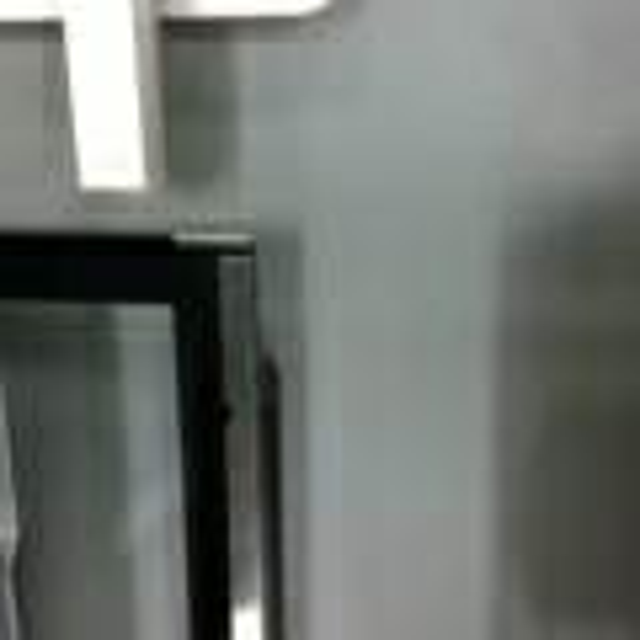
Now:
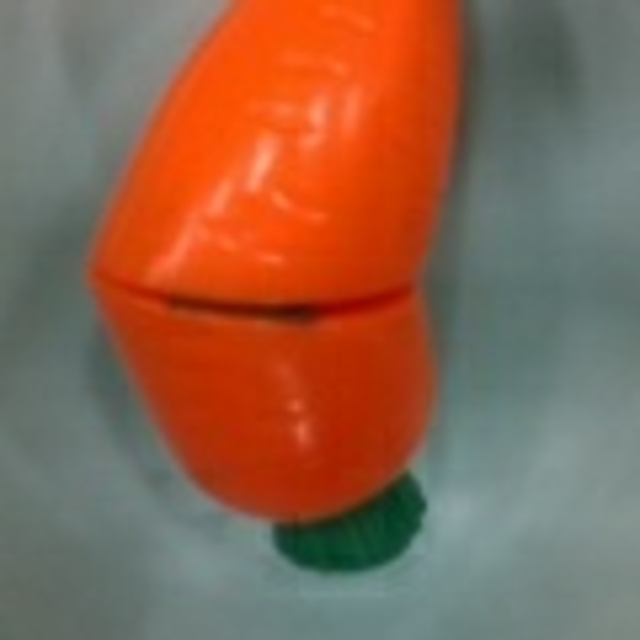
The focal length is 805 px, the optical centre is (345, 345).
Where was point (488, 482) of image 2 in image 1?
out of view
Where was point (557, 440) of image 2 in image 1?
out of view
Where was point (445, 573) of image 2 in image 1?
out of view
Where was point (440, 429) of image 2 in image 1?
out of view
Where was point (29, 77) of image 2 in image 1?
out of view
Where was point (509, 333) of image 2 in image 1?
out of view
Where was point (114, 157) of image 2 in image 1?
out of view
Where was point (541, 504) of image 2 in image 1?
out of view
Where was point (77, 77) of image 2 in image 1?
out of view
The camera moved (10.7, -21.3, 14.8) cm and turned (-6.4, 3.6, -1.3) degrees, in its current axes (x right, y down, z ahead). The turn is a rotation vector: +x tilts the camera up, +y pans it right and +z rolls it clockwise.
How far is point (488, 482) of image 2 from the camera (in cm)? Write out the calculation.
In image 1: out of view, so can't triangulate
Depth ~ 12.1 cm
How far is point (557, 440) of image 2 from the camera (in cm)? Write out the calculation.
In image 1: out of view, so can't triangulate
Depth ~ 11.8 cm
